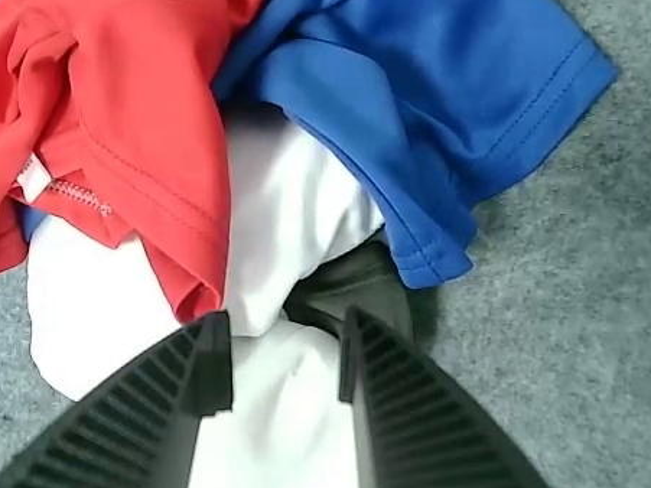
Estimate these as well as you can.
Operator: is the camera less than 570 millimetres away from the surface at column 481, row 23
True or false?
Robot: true
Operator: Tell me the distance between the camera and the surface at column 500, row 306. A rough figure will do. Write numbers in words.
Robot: two hundred sixty-one millimetres
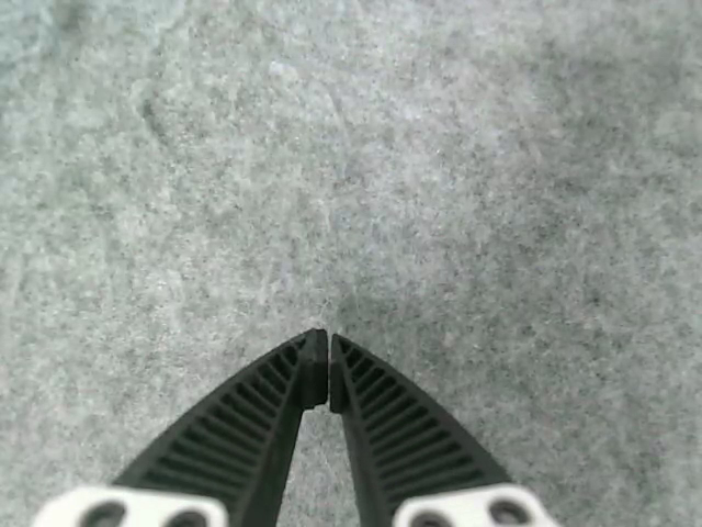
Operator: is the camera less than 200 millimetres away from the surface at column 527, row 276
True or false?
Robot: true
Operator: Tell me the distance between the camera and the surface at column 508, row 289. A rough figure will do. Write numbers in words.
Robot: one hundred thirty-eight millimetres
